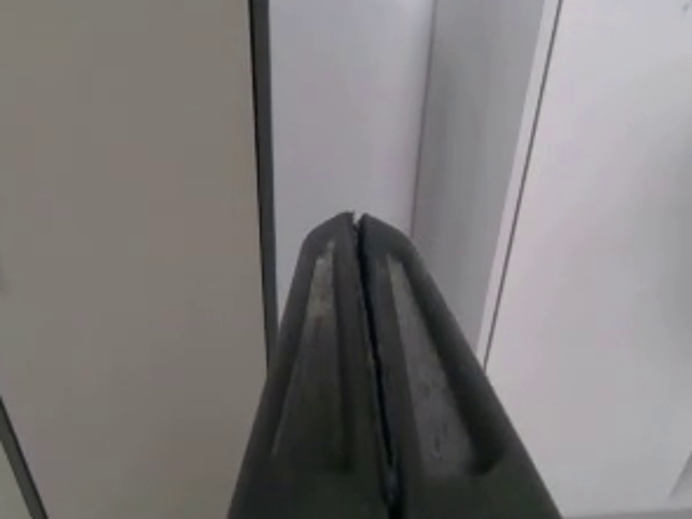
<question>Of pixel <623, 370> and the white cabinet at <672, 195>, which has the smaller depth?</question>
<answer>The white cabinet at <672, 195>.</answer>
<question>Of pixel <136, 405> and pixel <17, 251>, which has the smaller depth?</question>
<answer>Pixel <17, 251>.</answer>
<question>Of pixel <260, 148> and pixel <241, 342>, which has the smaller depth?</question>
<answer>Pixel <260, 148>.</answer>
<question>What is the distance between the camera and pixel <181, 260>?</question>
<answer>20.9 inches.</answer>
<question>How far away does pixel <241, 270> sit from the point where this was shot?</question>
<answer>21.3 inches.</answer>
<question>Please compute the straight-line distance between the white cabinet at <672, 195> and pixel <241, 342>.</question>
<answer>13.0 inches.</answer>
